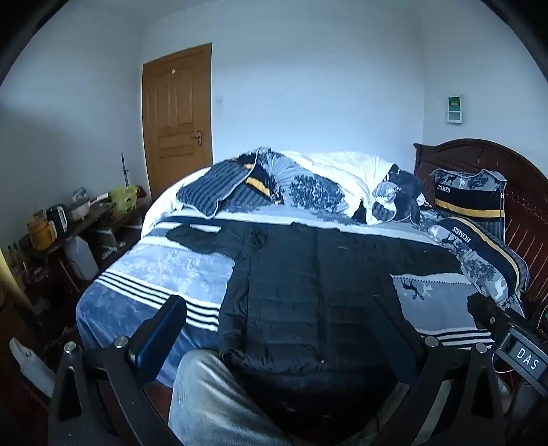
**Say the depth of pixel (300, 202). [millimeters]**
1217mm

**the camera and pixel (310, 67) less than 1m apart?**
no

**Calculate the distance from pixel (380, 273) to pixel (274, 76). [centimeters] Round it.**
213cm

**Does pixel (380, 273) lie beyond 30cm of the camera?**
yes

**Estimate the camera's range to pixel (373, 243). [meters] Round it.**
0.82m

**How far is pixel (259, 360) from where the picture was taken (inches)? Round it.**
16in

